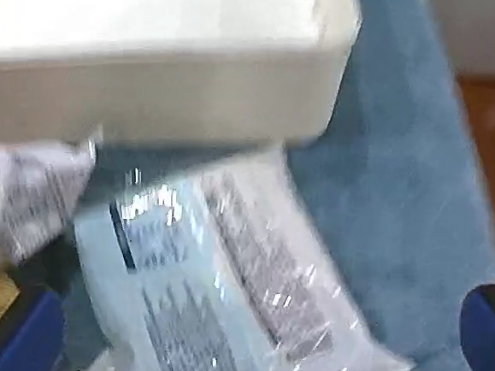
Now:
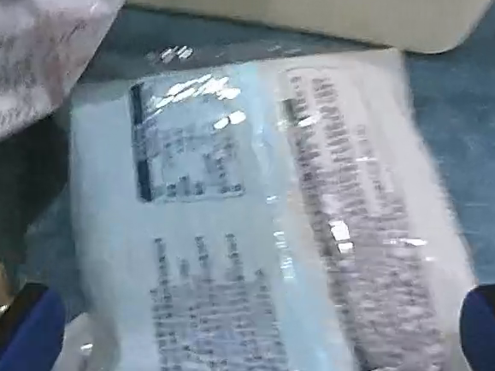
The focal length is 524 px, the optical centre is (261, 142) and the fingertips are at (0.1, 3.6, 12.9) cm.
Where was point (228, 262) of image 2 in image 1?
[186, 296]
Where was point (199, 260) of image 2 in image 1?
[169, 298]
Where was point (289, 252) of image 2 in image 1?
[220, 285]
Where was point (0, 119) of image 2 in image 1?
[33, 238]
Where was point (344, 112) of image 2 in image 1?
[243, 197]
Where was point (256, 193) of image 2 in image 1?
[196, 255]
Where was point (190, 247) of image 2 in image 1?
[162, 292]
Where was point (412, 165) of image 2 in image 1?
[291, 221]
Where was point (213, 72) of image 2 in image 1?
[158, 185]
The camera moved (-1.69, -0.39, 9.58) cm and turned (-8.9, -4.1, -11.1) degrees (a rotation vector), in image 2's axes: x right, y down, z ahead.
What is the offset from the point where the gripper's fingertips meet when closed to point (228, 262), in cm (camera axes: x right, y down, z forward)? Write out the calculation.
Match in image 1: (186, 296)
Lens distortion: too large to triangulate
Depth by eye ≈ 12.9 cm
Right of the camera = (x - centre x) * depth / focal length = (228 - 261) * 12.9 / 524 = -0.8 cm
Down from the camera = (y - centre y) * depth / focal length = (262 - 142) * 12.9 / 524 = 3.0 cm
From the fingertips = (right, down, depth) - fingertips = (-0.8, 3.0, 12.9) - (0.1, 3.6, 12.9) = (-0.9, -0.6, 0.0) cm
Would closing now pinch that exact spot? yes
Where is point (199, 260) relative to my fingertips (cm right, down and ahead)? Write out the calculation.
Match in image 1: (169, 298)
Lens distortion: too large to triangulate
Depth by eye ≈ 12.8 cm
Right of the camera = (x - centre x) * depth / focal length = (199 - 261) * 12.8 / 524 = -1.5 cm
Down from the camera = (y - centre y) * depth / focal length = (260 - 142) * 12.8 / 524 = 2.9 cm
From the fingertips = (right, down, depth) - fingertips = (-1.5, 2.9, 12.8) - (0.1, 3.6, 12.9) = (-1.6, -0.7, -0.1) cm
Would closing now pinch that exact spot? yes
